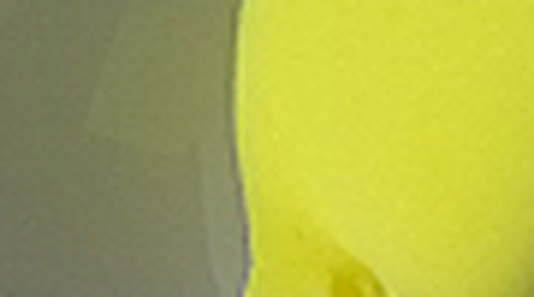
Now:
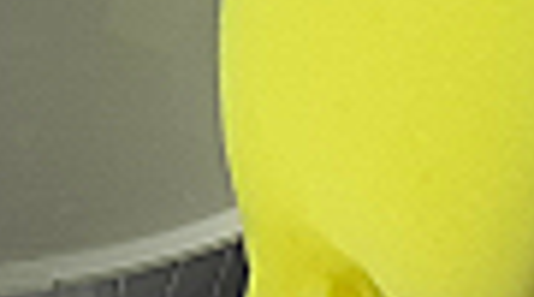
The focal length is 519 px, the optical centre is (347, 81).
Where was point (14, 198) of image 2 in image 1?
out of view
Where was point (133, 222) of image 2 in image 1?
out of view
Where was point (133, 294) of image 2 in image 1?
out of view
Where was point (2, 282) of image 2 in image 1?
out of view
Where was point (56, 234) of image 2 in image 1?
out of view
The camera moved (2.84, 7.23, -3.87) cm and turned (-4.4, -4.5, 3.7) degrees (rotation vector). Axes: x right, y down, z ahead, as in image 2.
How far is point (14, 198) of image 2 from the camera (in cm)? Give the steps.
Match in image 1: out of view, so can't triangulate
Estimated depth ≈ 27.8 cm
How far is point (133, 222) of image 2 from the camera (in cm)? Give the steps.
Match in image 1: out of view, so can't triangulate
Estimated depth ≈ 31.2 cm
